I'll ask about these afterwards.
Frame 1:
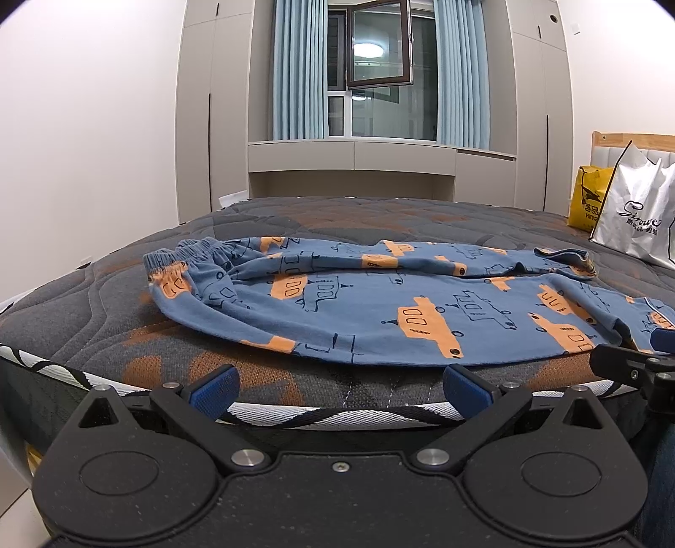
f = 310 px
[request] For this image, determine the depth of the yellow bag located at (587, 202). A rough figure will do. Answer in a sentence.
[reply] The depth at the yellow bag located at (587, 202) is 33 inches.
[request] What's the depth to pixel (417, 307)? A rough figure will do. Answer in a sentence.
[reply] Pixel (417, 307) sits 11 inches from the camera.
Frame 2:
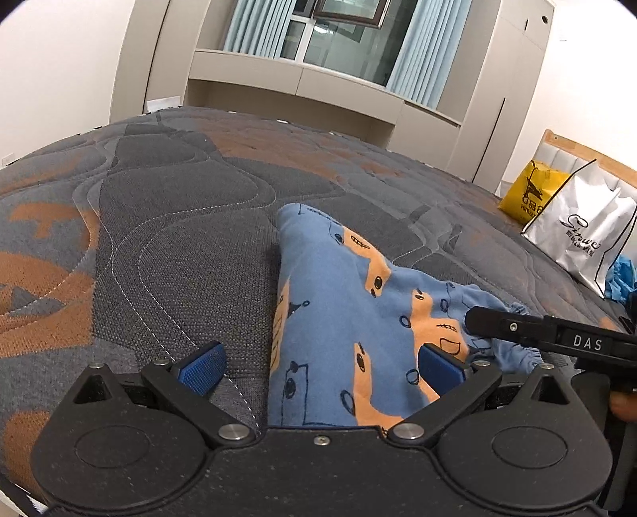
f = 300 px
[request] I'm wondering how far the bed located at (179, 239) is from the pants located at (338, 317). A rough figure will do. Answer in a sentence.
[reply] The segment joining the pants located at (338, 317) and the bed located at (179, 239) has a length of 7 inches.
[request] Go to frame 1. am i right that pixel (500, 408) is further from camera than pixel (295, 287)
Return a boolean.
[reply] False
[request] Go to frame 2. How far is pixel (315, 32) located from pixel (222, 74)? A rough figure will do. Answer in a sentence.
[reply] The distance of pixel (315, 32) from pixel (222, 74) is about 42 inches.
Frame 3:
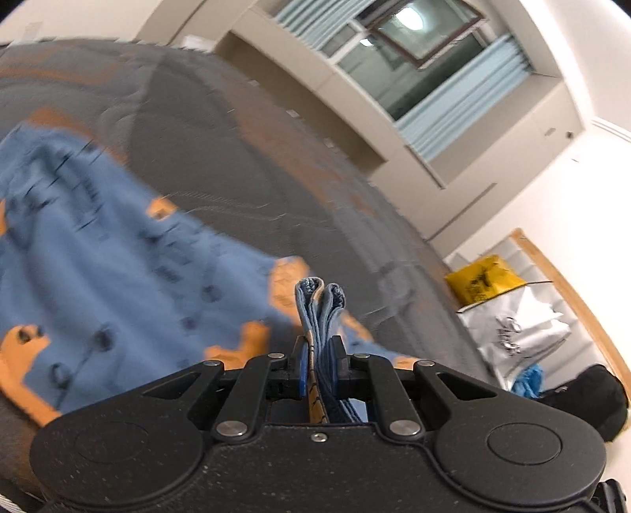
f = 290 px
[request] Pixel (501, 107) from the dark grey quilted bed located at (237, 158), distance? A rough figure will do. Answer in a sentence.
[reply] The direct distance between pixel (501, 107) and the dark grey quilted bed located at (237, 158) works out to 102 inches.
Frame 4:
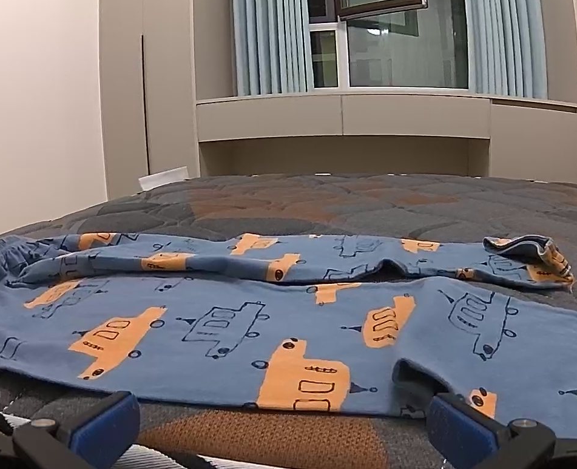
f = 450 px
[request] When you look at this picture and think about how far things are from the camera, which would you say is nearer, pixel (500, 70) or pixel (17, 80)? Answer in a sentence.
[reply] Measured from the camera, the closer of pixel (500, 70) and pixel (17, 80) is pixel (17, 80).
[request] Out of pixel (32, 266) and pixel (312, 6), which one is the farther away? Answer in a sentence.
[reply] Of pixel (32, 266) and pixel (312, 6), the one with the larger depth is pixel (312, 6).
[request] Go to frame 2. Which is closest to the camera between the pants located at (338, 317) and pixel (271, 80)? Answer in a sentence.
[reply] Of the pants located at (338, 317) and pixel (271, 80), the camera is closer to the pants located at (338, 317).
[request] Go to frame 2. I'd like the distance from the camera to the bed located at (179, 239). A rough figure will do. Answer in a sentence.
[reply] The bed located at (179, 239) is at a depth of 10 inches.
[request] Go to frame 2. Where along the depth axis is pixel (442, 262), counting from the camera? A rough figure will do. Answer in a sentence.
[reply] Pixel (442, 262) has a depth from the camera of 14 inches.
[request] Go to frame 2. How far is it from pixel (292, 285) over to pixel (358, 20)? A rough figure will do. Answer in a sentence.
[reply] Between pixel (292, 285) and pixel (358, 20), the distance is 93 inches.
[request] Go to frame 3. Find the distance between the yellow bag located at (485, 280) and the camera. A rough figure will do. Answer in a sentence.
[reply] From where the picture was taken, the yellow bag located at (485, 280) is about 39 inches away.
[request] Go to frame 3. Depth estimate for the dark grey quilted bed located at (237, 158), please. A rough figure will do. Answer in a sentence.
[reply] From the lens, the dark grey quilted bed located at (237, 158) is about 16 inches away.
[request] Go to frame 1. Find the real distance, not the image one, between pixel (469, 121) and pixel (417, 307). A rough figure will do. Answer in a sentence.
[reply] The real-world distance between pixel (469, 121) and pixel (417, 307) is approximately 99 inches.
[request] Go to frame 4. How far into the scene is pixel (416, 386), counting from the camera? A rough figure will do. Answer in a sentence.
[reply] Relative to the camera, pixel (416, 386) sits at a depth of 7 inches.
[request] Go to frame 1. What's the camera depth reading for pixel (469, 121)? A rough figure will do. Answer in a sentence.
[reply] In camera coordinates, pixel (469, 121) has a depth of 84 inches.
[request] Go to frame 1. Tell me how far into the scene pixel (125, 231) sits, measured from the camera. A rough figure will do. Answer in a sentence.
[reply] From the lens, pixel (125, 231) is about 58 inches away.
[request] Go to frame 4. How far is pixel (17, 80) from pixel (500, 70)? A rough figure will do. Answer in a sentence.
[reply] Pixel (17, 80) and pixel (500, 70) sit about 94 inches from each other.
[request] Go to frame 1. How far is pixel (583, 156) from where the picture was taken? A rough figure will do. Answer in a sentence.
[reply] The distance between the lens and pixel (583, 156) is 65 inches.
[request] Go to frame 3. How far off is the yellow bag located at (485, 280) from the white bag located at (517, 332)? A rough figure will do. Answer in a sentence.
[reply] The white bag located at (517, 332) and the yellow bag located at (485, 280) are 11 inches apart.
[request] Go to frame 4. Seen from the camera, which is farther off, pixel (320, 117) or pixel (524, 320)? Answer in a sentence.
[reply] From the camera's viewpoint, the farther of pixel (320, 117) and pixel (524, 320) is pixel (320, 117).
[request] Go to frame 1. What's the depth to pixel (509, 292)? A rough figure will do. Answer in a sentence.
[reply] Measured from the camera, pixel (509, 292) is 13 inches away.
